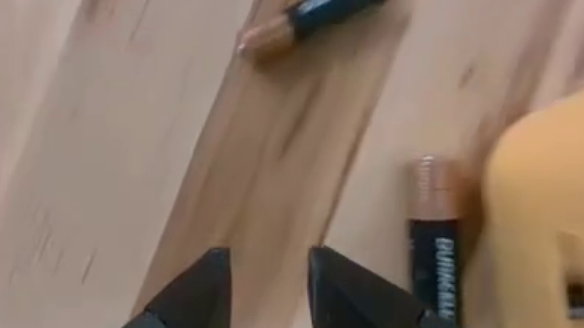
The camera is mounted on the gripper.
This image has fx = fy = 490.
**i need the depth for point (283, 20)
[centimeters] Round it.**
14 centimeters

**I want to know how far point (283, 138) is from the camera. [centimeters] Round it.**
14 centimeters

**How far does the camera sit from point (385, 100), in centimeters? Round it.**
15 centimeters

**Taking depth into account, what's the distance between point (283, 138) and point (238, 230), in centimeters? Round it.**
3 centimeters

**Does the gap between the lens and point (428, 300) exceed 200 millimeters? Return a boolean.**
False

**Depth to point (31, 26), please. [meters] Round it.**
0.13 meters

